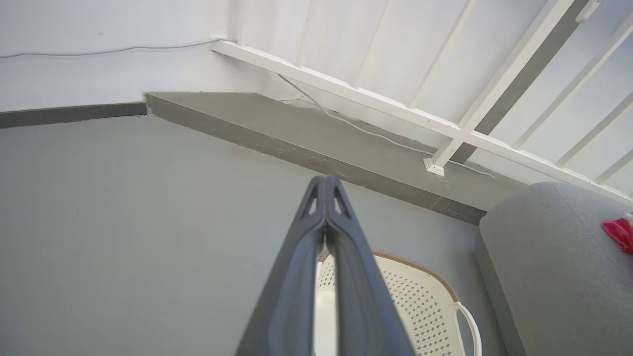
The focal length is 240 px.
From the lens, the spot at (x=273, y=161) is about 79.3 centimetres away.
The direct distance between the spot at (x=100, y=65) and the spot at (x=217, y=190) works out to 46.6 centimetres.
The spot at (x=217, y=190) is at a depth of 64.7 centimetres.
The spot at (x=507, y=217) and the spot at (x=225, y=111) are 87.4 centimetres apart.
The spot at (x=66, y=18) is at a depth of 52.2 centimetres.
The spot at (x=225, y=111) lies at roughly 79.4 centimetres from the camera.
